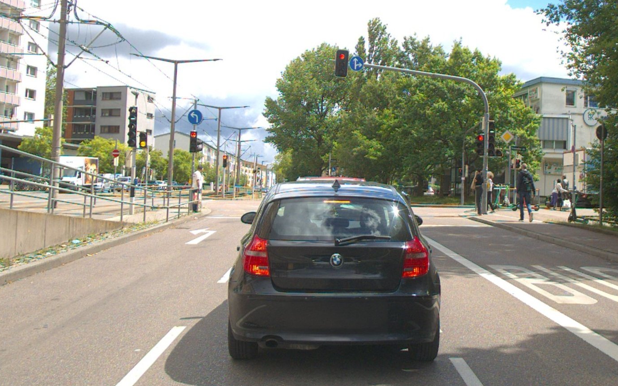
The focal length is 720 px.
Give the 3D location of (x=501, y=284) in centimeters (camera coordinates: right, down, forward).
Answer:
(274, 124, 1020)

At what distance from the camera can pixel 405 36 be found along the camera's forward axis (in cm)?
7118

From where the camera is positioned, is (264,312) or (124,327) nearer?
(264,312)

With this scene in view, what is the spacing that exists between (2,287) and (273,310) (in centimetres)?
558

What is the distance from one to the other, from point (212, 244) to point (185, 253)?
6.12 ft

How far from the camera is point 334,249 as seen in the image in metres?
5.31

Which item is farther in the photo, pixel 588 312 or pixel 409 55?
pixel 409 55

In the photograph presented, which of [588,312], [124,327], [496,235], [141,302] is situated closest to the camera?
[124,327]

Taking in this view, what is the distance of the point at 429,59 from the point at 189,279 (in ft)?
197

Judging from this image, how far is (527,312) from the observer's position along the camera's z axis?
8029 mm

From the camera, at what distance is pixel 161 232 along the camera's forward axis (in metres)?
18.7

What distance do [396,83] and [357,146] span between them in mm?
7037

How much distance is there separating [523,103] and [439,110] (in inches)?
364

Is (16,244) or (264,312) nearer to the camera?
(264,312)

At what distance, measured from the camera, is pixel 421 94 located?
6496cm

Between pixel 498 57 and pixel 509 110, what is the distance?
19.5 feet

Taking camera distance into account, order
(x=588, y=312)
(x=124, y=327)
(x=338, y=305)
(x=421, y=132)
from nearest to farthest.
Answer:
(x=338, y=305), (x=124, y=327), (x=588, y=312), (x=421, y=132)

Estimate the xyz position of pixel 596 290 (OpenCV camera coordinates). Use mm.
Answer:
(3905, 1267, 9666)

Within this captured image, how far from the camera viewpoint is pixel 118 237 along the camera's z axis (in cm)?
1575

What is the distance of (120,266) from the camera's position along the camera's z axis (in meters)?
11.8

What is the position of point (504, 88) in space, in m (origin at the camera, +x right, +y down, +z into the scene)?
(15.90, -8.09, 57.87)

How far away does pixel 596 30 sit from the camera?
15.8 meters

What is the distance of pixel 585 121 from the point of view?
6220cm
